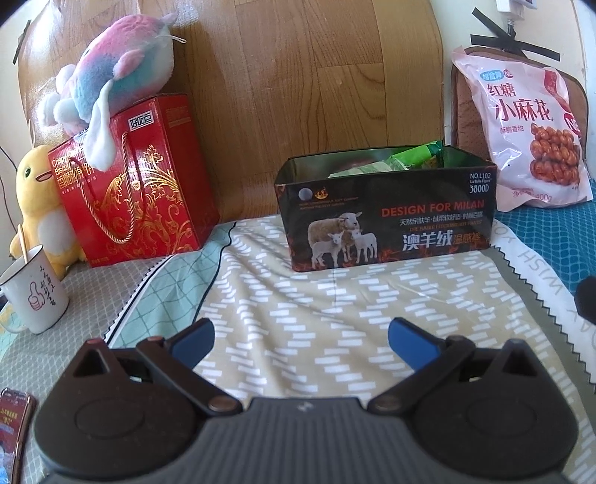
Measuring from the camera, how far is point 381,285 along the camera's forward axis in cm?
21.3

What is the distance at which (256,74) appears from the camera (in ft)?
0.986

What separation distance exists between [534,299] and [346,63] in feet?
1.092

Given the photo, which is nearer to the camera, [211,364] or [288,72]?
[211,364]

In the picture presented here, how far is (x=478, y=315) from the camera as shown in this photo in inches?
6.53

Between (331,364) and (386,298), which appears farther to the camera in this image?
(386,298)

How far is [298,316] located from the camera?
0.197m

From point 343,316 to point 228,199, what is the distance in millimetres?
283

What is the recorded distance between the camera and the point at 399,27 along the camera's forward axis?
250mm

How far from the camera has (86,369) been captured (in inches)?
2.50

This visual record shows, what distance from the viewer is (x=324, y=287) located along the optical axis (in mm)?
221

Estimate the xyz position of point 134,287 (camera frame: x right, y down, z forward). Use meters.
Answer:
(-0.181, 0.034, 0.254)

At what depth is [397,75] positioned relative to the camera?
295mm

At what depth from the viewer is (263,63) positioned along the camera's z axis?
29.1 cm

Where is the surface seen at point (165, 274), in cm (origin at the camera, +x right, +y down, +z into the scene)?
(-15.3, 2.0, 27.6)

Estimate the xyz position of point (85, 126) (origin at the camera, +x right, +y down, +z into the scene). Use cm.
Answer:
(-26.6, -15.7, 22.8)

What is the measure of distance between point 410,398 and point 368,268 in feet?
0.597

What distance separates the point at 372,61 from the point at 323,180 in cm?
21.8

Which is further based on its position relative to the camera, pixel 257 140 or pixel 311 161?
pixel 257 140

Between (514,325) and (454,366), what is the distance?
5.10 inches

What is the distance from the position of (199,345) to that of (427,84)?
39.6 centimetres

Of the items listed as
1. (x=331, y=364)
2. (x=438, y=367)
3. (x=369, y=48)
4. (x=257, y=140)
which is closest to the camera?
(x=438, y=367)

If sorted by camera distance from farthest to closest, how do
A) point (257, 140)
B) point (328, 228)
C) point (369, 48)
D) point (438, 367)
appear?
point (257, 140), point (369, 48), point (328, 228), point (438, 367)
